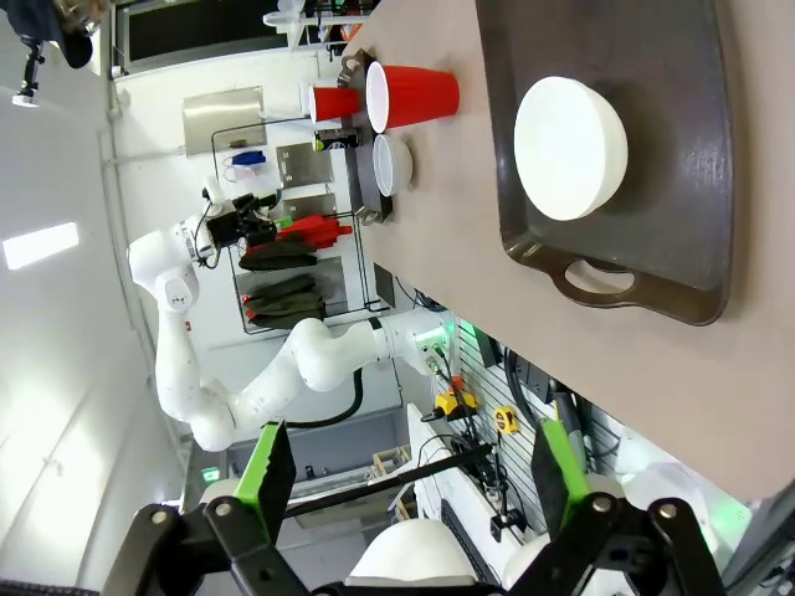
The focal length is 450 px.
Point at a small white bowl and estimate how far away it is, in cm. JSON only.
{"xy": [393, 164], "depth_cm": 73.9}
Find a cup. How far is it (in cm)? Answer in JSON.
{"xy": [404, 93], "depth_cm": 52.1}
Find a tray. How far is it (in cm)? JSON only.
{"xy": [650, 55], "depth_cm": 25.8}
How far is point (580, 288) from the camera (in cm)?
38.7
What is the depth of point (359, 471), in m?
4.985
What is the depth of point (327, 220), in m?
4.150
